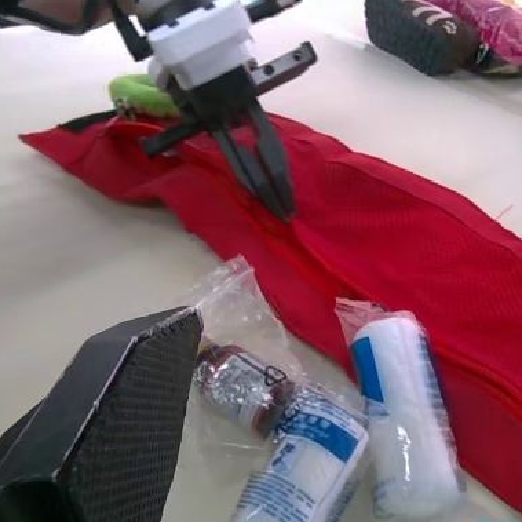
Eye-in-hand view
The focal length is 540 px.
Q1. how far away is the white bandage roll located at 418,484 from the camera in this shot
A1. 0.215 meters

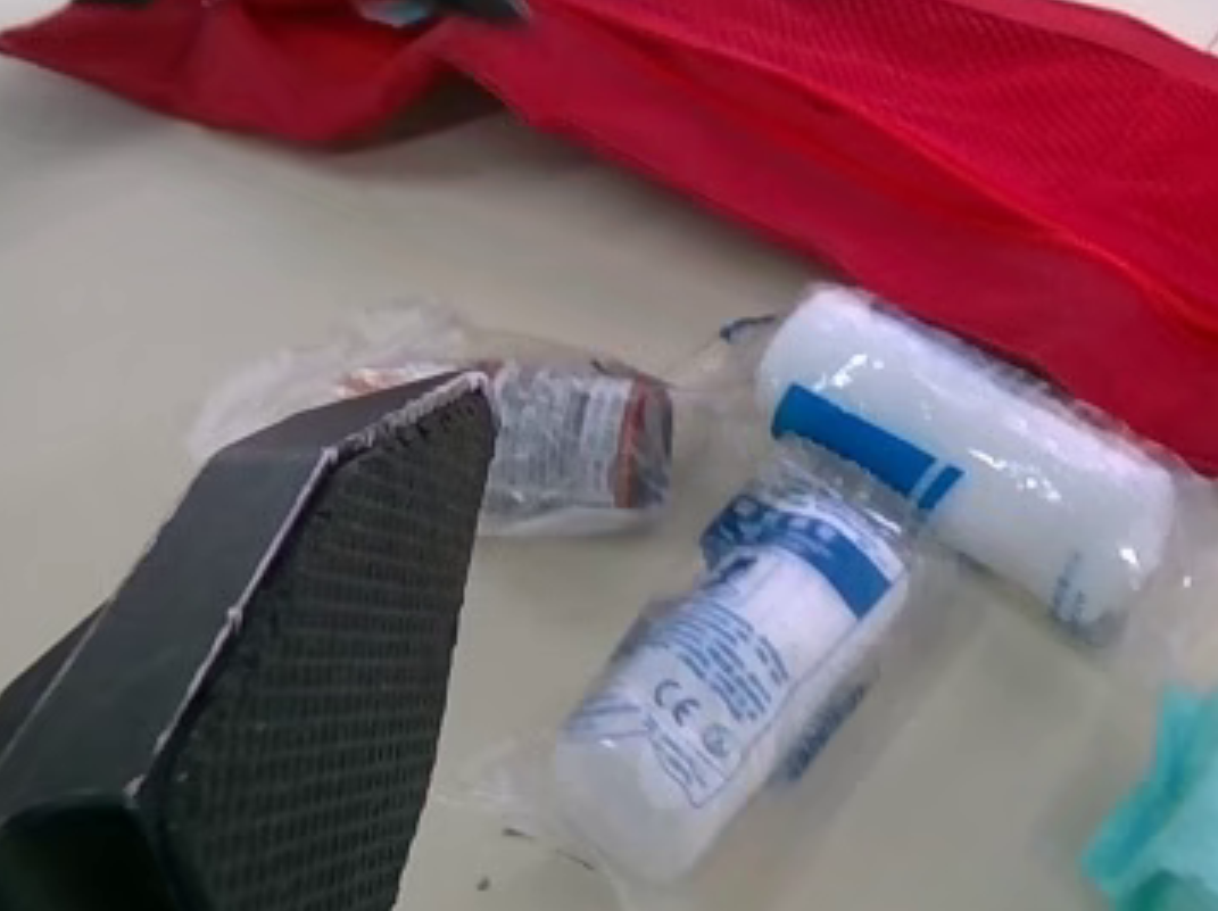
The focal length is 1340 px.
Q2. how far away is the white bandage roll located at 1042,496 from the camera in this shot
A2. 0.239 meters

